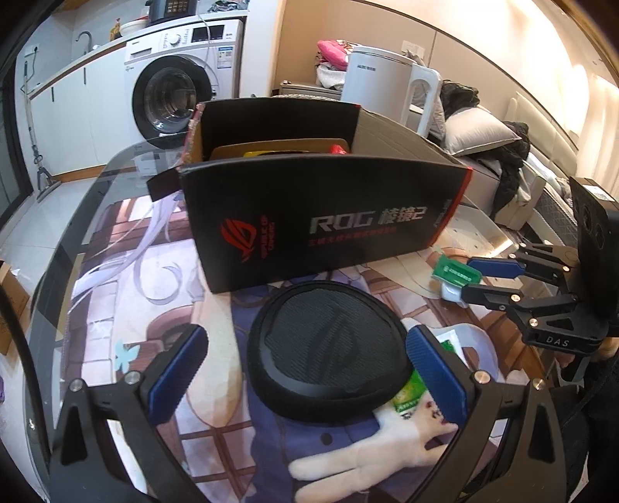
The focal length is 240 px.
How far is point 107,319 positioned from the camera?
13.8 centimetres

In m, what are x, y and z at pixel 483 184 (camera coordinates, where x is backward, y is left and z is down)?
(-1.017, -0.977, -0.405)

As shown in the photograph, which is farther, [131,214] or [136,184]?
[136,184]

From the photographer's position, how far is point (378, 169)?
140 millimetres

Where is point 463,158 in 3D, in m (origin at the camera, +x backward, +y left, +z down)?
(-0.983, -0.825, -0.521)

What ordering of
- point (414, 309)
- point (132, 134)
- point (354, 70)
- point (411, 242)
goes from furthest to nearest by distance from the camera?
point (132, 134) > point (354, 70) > point (411, 242) > point (414, 309)

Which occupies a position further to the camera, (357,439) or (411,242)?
(411,242)

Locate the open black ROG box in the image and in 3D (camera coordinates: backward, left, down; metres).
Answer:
(321, 216), at (-0.152, -0.009, -0.026)

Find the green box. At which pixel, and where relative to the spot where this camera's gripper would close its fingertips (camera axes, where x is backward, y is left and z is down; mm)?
(456, 272), offset (-62, -140, -20)

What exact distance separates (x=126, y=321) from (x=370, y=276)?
21.4cm

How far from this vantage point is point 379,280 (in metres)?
0.21

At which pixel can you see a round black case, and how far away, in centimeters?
(328, 350), 12.3 centimeters

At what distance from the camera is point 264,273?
0.578ft

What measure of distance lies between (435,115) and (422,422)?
127.7cm

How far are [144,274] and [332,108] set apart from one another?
0.32 metres

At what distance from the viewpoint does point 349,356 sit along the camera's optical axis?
121mm

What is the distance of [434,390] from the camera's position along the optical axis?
0.253 ft

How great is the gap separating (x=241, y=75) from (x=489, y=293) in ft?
3.88

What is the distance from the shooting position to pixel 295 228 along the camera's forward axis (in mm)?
152

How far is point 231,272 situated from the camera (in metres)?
0.16
